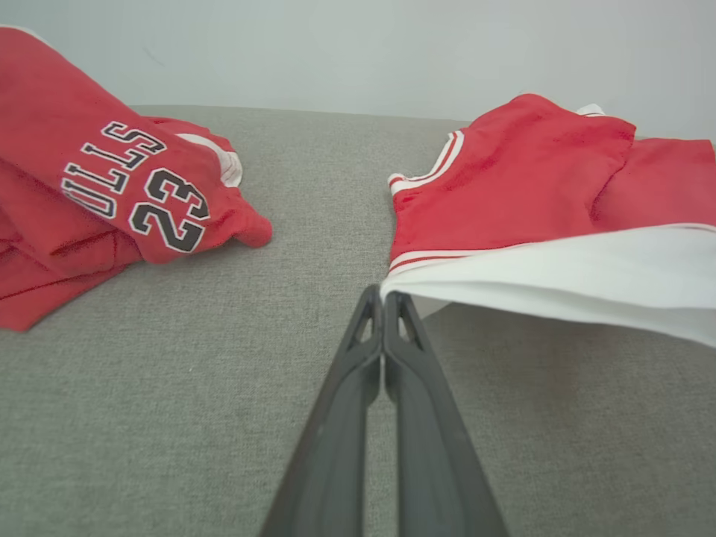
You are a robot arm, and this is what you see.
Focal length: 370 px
I'd like to know the distance between pixel 589,483 and pixel 506,328. I need it in centimeters.
=> Approximately 7.6 cm.
Estimate how far from the lens pixel 392,101 is. I need it in centimeters.
=> Approximately 57.9 cm.
Say which is more distant from the camera: pixel 306,286 or pixel 544,464.
=> Pixel 306,286.
